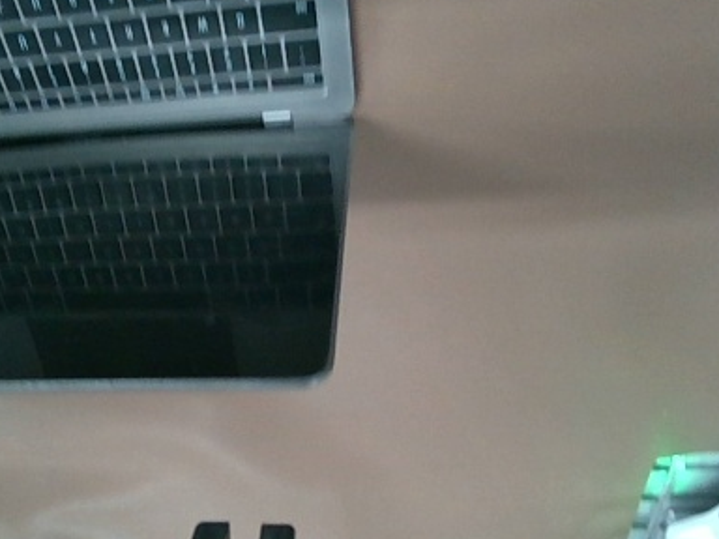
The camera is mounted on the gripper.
* **point (242, 193) distance from viewpoint:** 12.9 inches
* **point (193, 405) distance from viewpoint:** 20.6 inches
* **point (117, 148) distance from viewpoint:** 15.0 inches
* **point (403, 42) distance from viewpoint:** 14.5 inches
* **point (234, 77) distance from viewpoint:** 14.6 inches
* **point (188, 365) distance from viewpoint:** 9.0 inches
* **point (714, 408) z-depth:** 20.4 inches
